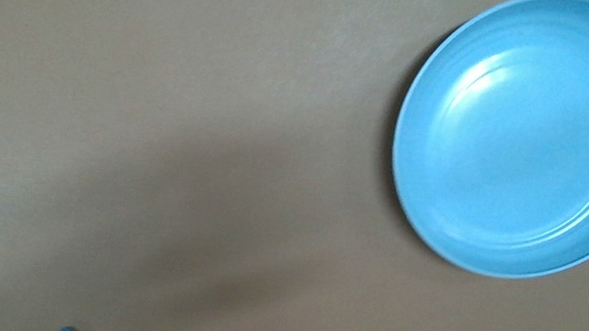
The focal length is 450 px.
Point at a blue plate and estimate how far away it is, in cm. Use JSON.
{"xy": [514, 126], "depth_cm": 32.7}
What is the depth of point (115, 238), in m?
0.363
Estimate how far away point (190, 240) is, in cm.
36.2
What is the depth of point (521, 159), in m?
0.332
